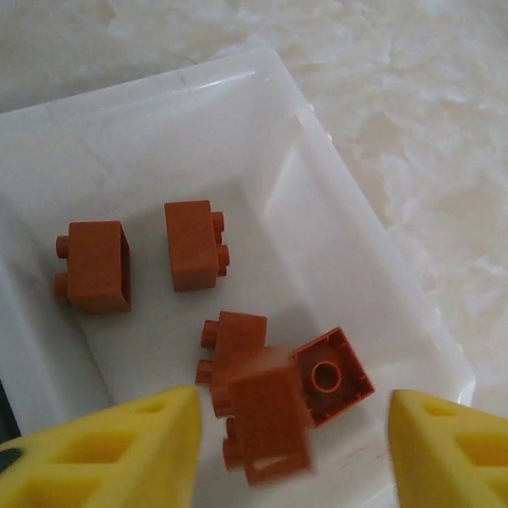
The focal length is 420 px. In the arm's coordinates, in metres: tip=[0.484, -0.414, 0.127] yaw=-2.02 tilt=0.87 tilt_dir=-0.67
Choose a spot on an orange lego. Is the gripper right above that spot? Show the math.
Orange lego: at (334, 378)
Where the gripper would land: (236, 416)
Error right in the image ≈ 0.038 m
Error up in the image ≈ 0.015 m
Image right, in the arm's axes = (cos(yaw), sin(yaw)) = (cos(-2.02), sin(-2.02)) = (-0.434, -0.901)
Image up, in the arm's axes = (-sin(yaw), cos(yaw)) = (0.901, -0.434)
Move = error right · image right + error up · image up = 0.038 · (-0.434, -0.901) + 0.015 · (0.901, -0.434) = (-0.003, -0.041) m
New position = tip + move = (0.484, -0.414) + (-0.003, -0.041) = (0.481, -0.455) m
Length of the move = √((-0.003)² + (-0.041)²) = 0.041 m
Lined up (within 0.02 m)? 0.041 ≥ 0.02, so no
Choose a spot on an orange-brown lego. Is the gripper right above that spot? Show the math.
Orange-brown lego: at (94, 286)
Where the gripper would land: (236, 416)
Error right in the image ≈ -0.062 m
Error up in the image ≈ 0.045 m
Image right, in the arm's axes = (cos(yaw), sin(yaw)) = (cos(-2.02), sin(-2.02)) = (-0.434, -0.901)
Image up, in the arm's axes = (-sin(yaw), cos(yaw)) = (0.901, -0.434)
Move = error right · image right + error up · image up = -0.062 · (-0.434, -0.901) + 0.045 · (0.901, -0.434) = (0.067, 0.036) m
New position = tip + move = (0.484, -0.414) + (0.067, 0.036) = (0.551, -0.378) m
Length of the move = √(0.067² + 0.036²) = 0.076 m
Lined up (within 0.02 m)? 0.076 ≥ 0.02, so no
